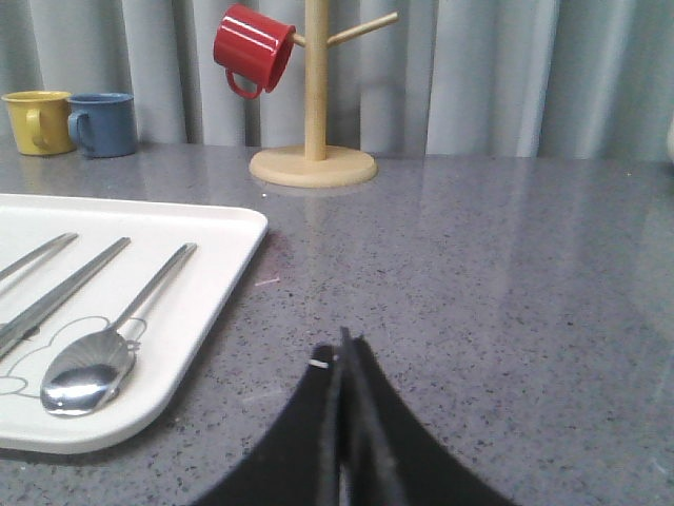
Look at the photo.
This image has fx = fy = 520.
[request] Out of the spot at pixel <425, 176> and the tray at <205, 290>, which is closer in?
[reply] tray at <205, 290>
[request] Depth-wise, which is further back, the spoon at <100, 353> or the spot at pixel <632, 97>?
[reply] spot at pixel <632, 97>
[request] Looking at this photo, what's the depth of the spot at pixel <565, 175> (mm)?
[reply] 609
